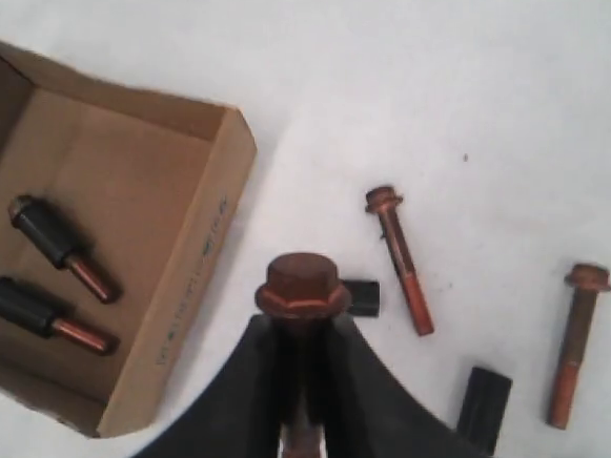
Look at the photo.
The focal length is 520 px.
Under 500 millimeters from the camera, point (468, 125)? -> Yes.
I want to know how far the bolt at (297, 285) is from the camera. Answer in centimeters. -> Around 9.8 centimeters.
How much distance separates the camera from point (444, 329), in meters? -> It's about 0.267 meters away.
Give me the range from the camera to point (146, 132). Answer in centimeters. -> 30.5 centimeters, roughly.
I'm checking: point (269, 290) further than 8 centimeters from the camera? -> Yes.
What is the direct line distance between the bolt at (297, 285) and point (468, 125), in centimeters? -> About 22.6 centimeters, straight-line.
